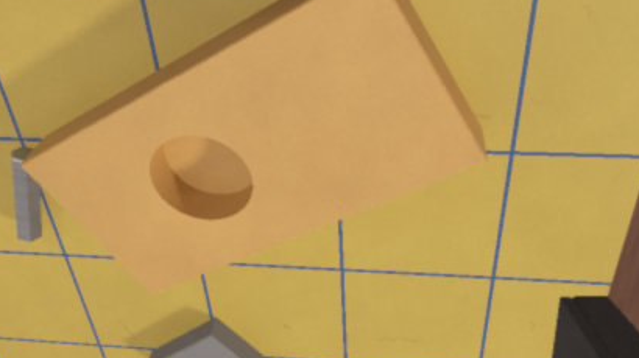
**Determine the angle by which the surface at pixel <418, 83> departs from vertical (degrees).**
Around 90°

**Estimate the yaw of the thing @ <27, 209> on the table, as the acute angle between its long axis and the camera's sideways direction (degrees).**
Around 77°

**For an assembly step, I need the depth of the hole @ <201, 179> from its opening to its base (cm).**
Around 1.3 centimetres

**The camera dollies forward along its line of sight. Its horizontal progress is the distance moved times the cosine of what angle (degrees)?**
Around 52°

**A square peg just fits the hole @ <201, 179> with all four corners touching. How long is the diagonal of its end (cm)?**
Around 3.1 centimetres

